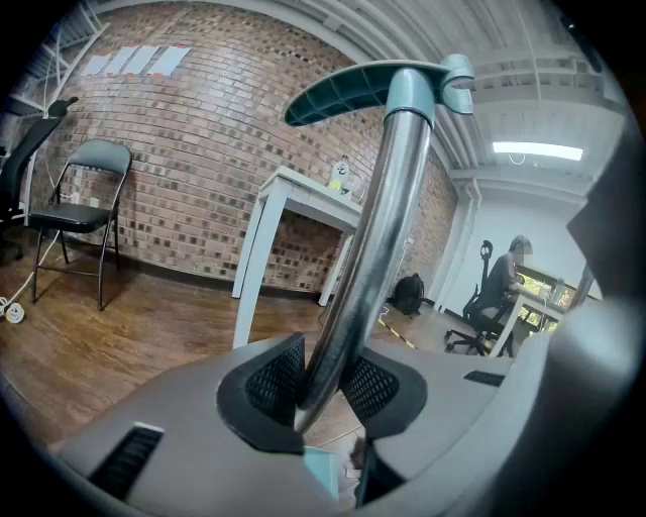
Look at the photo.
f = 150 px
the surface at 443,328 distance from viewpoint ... 1.6 meters
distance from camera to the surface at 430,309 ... 2.4 meters
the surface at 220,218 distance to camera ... 0.9 meters
